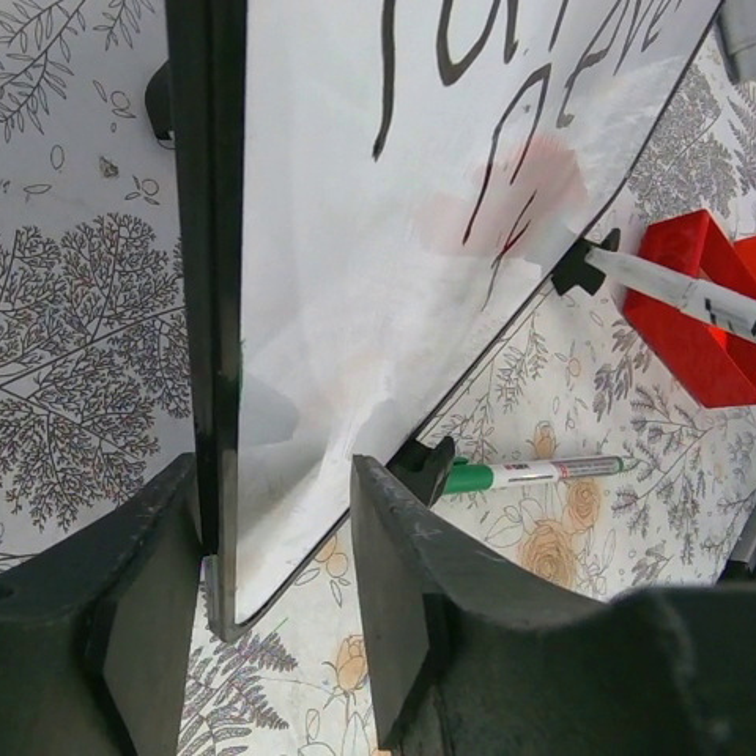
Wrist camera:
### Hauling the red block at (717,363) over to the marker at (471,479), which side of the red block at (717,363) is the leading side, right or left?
Left

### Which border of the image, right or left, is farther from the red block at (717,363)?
Left

